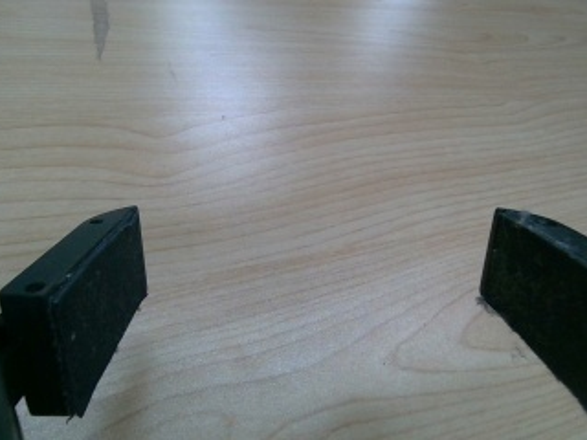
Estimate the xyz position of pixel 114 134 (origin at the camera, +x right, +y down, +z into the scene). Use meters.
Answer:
(-0.076, -0.036, 0.166)

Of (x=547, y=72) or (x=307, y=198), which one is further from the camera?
(x=547, y=72)

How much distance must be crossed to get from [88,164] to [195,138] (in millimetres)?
46

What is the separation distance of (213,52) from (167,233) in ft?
0.441

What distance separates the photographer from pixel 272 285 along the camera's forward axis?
0.135 meters

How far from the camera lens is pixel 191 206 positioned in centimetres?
15.0

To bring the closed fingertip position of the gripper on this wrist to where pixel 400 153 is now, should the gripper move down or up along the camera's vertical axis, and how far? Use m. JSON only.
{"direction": "up", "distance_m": 0.035}

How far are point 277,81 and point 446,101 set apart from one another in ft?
0.346

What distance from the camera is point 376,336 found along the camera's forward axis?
0.131m

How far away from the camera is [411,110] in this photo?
23.1cm

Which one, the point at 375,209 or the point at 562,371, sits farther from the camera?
the point at 375,209

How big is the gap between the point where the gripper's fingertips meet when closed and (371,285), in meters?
0.045

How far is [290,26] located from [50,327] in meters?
0.262

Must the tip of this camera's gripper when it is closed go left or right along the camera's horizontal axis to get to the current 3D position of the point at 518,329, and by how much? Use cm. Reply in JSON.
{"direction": "right", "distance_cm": 4.5}

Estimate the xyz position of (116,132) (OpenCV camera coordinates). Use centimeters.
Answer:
(-7.6, -3.7, 16.6)

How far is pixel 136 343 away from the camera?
0.112 m

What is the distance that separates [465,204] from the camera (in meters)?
0.186

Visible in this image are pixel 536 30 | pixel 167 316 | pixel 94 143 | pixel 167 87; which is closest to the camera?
pixel 167 316

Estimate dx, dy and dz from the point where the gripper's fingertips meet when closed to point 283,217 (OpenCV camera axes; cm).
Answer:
(-0.8, -0.3, 4.4)

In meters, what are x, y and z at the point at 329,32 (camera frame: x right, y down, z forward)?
(0.025, -0.131, 0.279)

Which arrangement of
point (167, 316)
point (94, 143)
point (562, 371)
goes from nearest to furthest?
point (562, 371)
point (167, 316)
point (94, 143)

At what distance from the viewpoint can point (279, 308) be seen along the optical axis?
130 millimetres

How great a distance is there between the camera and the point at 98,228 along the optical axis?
0.264 ft

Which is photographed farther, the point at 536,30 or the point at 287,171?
the point at 536,30

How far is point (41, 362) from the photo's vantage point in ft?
0.197

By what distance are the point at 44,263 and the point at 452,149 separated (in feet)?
0.655
